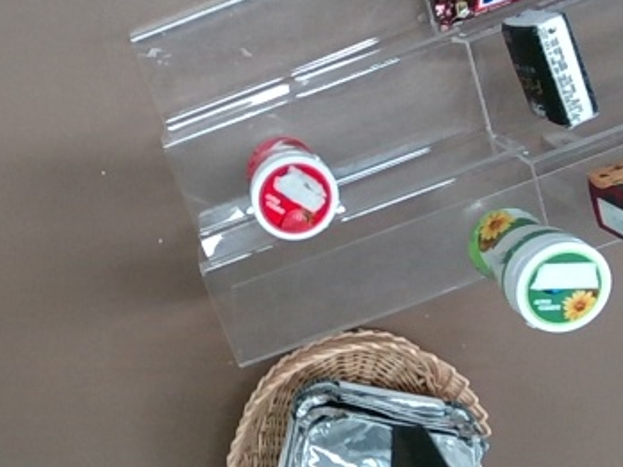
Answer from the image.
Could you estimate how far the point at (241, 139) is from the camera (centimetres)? about 57.4 centimetres
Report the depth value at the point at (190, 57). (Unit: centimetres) about 55.1 centimetres
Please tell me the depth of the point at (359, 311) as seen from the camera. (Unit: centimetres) about 50.9 centimetres
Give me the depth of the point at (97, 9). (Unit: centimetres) about 53.6 centimetres
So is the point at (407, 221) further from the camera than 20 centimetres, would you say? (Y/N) Y
